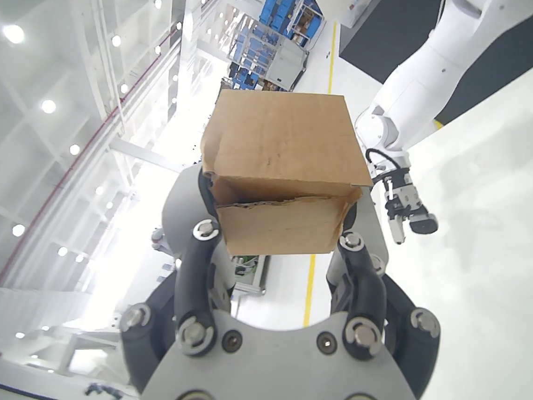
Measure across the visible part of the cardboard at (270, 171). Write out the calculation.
Real size ≈ 7.4 cm
Endpoints: (203, 173), (367, 170)
Size in the image = √((367 - 203)² + (173 - 170)²) = 164 px
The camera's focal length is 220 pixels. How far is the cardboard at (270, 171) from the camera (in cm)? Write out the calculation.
Distance from the camera = focal length · real size / size in the image = 220 · 7.4 / 164 = 9.9 cm
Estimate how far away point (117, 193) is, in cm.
754.3
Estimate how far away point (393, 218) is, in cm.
43.7
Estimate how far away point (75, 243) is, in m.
6.414
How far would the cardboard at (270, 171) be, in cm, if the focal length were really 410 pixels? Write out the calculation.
Distance from the camera = focal length · real size / size in the image = 410 · 7.4 / 164 = 18.5 cm
